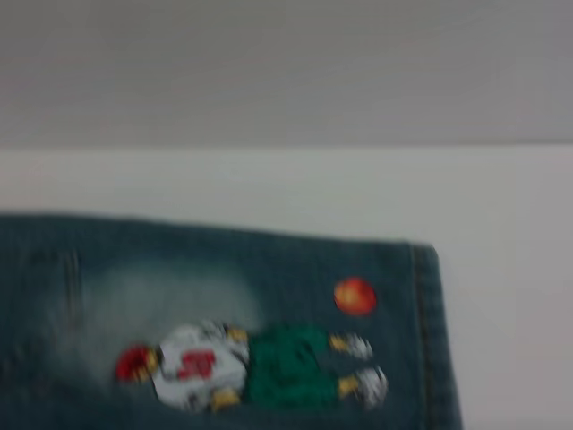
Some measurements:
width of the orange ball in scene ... 27 millimeters
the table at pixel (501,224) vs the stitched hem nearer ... the stitched hem
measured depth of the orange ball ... 362 millimeters
